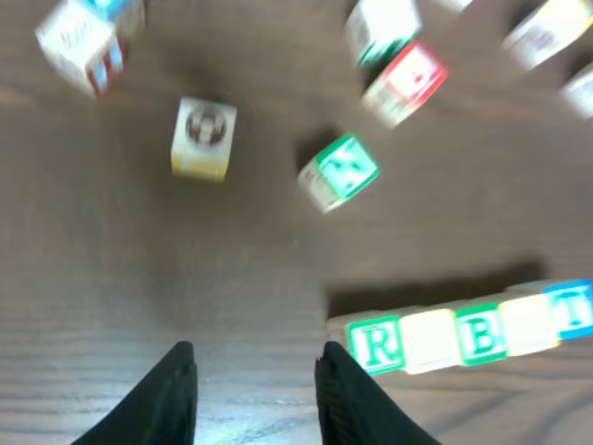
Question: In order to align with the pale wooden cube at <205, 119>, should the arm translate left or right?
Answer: Left

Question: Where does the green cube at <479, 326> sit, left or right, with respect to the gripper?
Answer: Right

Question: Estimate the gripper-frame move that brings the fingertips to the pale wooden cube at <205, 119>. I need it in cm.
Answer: 2.5 centimetres left; 2.8 centimetres up; 14.2 centimetres forward

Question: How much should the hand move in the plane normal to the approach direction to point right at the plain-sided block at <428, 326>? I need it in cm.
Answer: 9.3 centimetres right; 7.1 centimetres down

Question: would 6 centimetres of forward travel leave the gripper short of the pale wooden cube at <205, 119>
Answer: Yes

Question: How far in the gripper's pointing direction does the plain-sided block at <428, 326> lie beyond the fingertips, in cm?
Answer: 9.6 centimetres

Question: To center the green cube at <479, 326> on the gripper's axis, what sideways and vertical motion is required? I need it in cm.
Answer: 12.4 centimetres right; 7.4 centimetres down

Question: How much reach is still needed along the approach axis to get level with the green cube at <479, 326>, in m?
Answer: 0.100 metres

